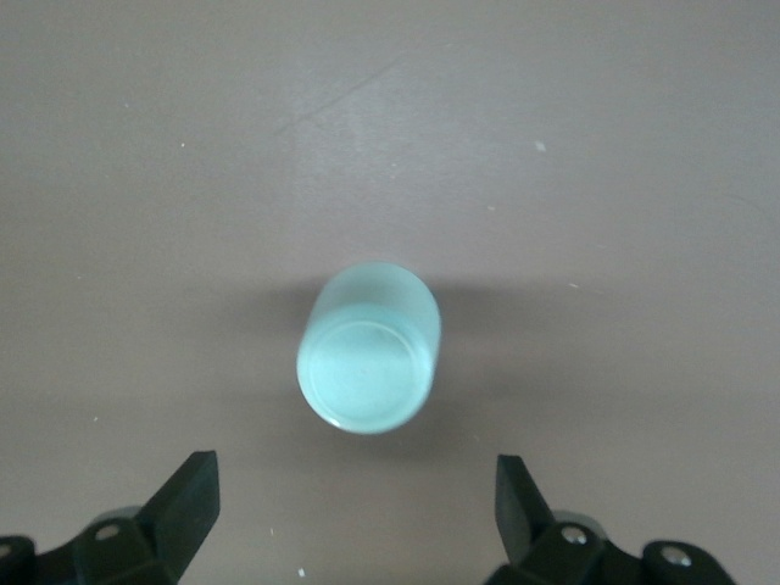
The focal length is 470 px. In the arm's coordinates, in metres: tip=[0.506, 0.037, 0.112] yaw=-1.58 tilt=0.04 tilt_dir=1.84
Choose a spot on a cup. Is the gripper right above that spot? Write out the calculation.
Cup: at (368, 358)
Going straight down, the gripper lands at: (369, 424)
Gap right in the image: about 0.001 m
Gap up in the image: about 0.029 m
Image right, in the arm's axes = (cos(yaw), sin(yaw)) = (cos(-1.58), sin(-1.58)) = (-0.009, -1.000)
Image up, in the arm's axes = (-sin(yaw), cos(yaw)) = (1.000, -0.009)
Move = gap right * image right + gap up * image up = 0.001 * (-0.009, -1.000) + 0.029 * (1.000, -0.009) = (0.029, -0.001) m
Target = tip + move = (0.506, 0.037) + (0.029, -0.001) = (0.535, 0.036) m
Distance to move = sqrt(0.029^2 + (-0.001)^2) = 0.029 m
Lined up (within 0.02 m)? 0.029 >= 0.02, so no
